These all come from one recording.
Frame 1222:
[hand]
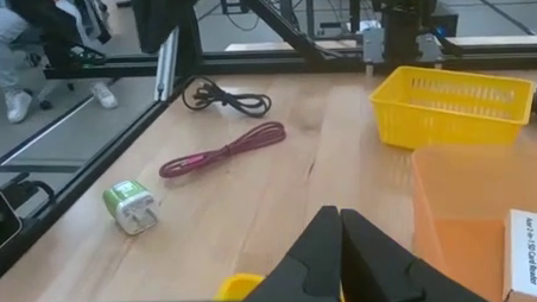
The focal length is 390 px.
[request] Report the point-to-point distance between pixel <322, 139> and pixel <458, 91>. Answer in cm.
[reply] 17
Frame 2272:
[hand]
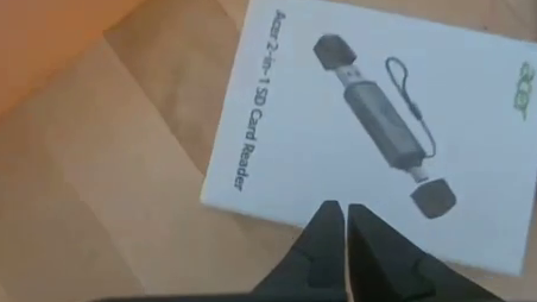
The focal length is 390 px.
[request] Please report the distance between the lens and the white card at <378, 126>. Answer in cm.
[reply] 13
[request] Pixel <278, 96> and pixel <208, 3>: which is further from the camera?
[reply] pixel <208, 3>
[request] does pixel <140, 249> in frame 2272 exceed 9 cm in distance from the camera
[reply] Yes.
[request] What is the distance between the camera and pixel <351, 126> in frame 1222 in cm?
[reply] 47
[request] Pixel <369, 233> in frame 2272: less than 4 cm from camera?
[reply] No.
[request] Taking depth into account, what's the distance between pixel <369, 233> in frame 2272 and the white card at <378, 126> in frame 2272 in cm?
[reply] 5
